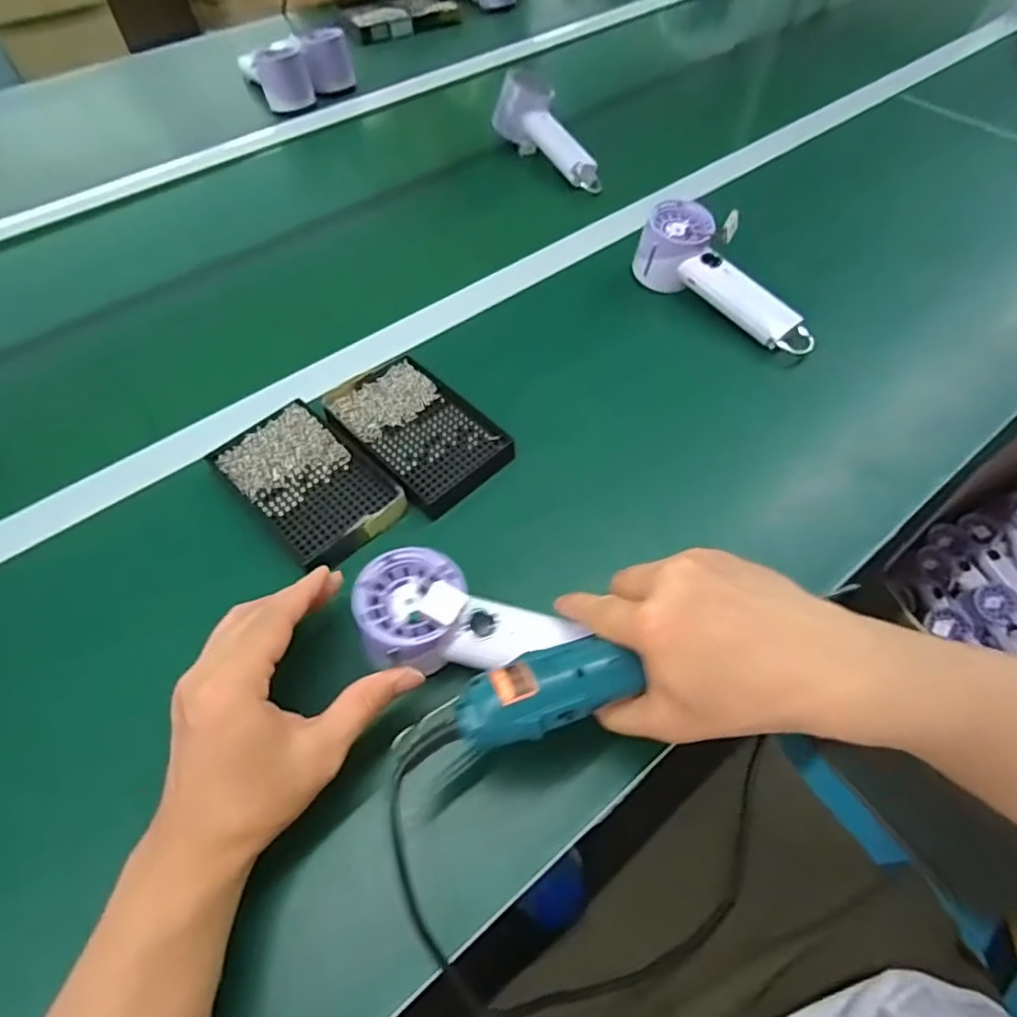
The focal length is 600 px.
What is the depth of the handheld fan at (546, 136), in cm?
73.7
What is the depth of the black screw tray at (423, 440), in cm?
48.8
